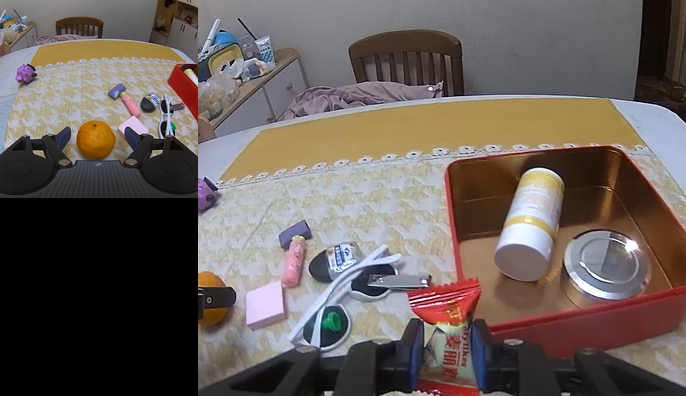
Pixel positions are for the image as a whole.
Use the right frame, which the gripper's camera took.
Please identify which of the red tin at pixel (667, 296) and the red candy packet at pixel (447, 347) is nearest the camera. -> The red candy packet.
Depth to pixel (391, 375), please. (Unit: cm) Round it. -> Approximately 9 centimeters.
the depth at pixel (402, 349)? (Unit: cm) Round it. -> Approximately 10 centimeters.
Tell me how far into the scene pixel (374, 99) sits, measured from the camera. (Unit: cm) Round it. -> Approximately 107 centimeters.
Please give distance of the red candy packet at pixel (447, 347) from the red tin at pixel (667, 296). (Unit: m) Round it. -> Approximately 0.16 meters.
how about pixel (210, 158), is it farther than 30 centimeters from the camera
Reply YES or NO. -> YES.
